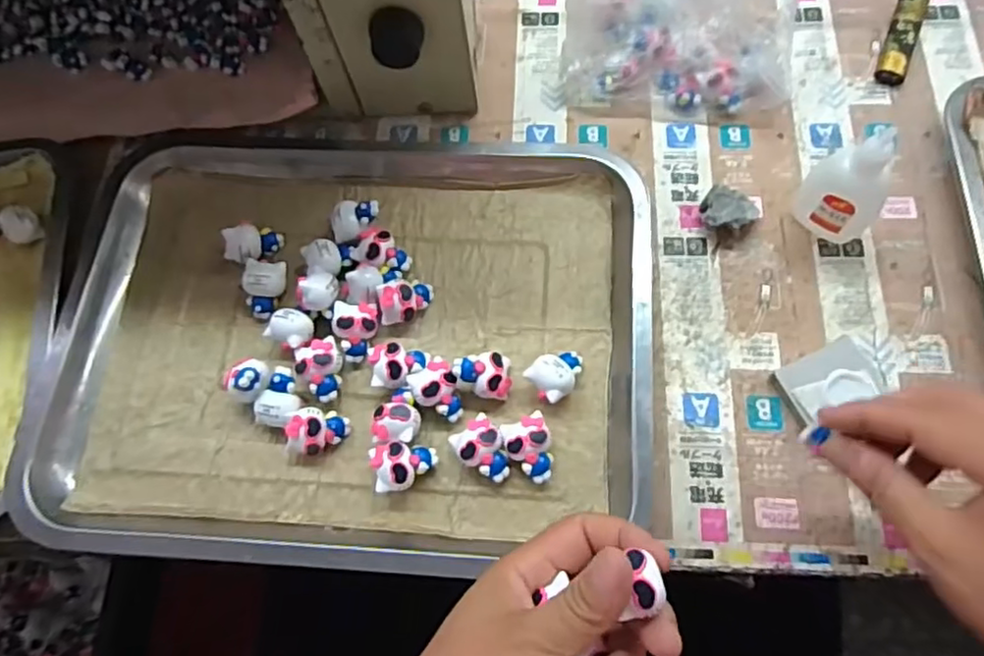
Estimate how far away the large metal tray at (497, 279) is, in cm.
38.8
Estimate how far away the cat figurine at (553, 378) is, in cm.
36.7
